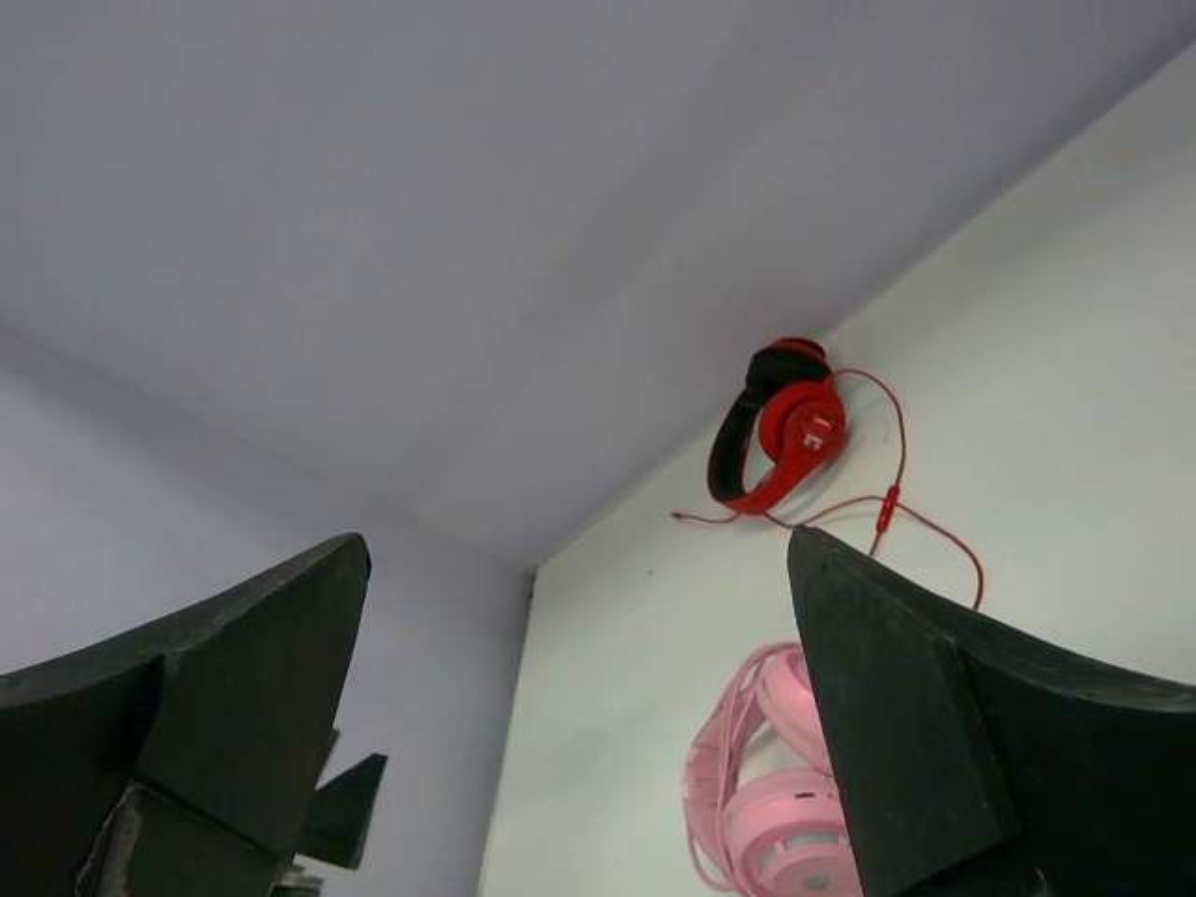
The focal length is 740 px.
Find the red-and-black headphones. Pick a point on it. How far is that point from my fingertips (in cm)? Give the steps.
Where the fingertips would meet: at (575, 549), depth ≈ 14.9 cm
Red-and-black headphones: at (791, 393), depth ≈ 69.0 cm
Ahead = object depth − fingertip depth = 69.0 − 14.9 = 54.1 cm
Right of the fingertips ≈ 18.2 cm
Down from the fingertips ≈ -7.6 cm
Distance = √(ahead² + right² + down²) = √(54.1² + 18.2² + (-7.6)²) = 57.6 cm
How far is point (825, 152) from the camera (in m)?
0.699
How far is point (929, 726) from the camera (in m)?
0.087
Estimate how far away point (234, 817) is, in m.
0.096
